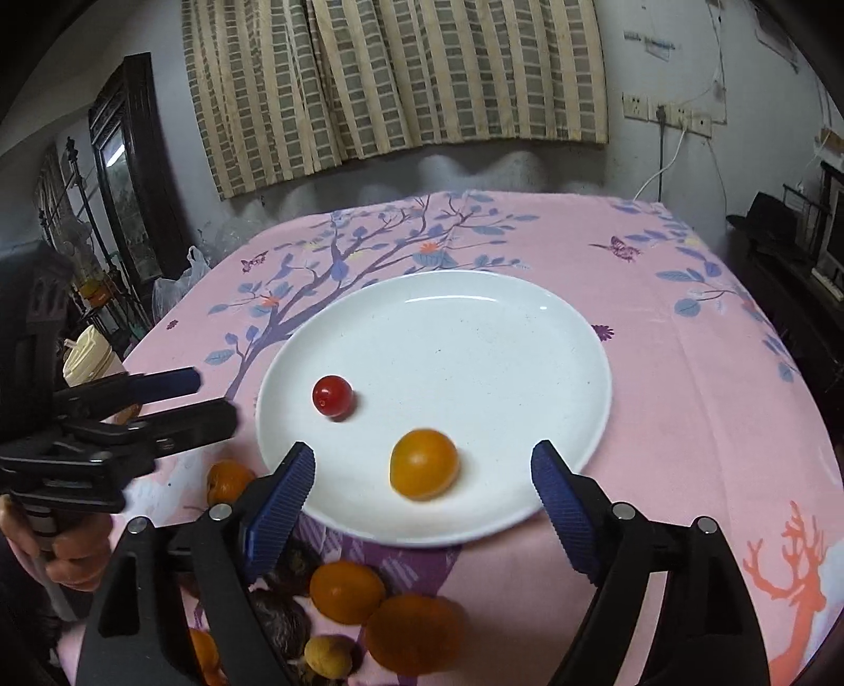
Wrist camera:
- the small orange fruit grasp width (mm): 38
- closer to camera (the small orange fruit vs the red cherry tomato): small orange fruit
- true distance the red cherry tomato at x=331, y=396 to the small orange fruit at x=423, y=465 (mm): 94
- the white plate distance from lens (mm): 283
